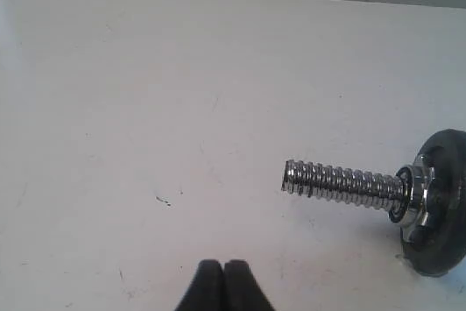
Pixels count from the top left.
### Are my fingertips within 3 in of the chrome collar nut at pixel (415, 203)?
nope

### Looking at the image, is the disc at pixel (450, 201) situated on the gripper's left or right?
That's right.

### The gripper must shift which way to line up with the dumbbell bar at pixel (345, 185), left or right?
right

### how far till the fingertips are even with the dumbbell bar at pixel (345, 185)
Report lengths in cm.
Still 13.0 cm.

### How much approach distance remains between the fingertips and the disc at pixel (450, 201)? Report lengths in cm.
Around 10.4 cm forward.

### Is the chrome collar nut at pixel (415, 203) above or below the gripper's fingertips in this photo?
The chrome collar nut at pixel (415, 203) appears above the gripper's fingertips in the photo.

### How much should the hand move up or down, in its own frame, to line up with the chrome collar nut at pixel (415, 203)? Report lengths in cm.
Shift 2.6 cm down.

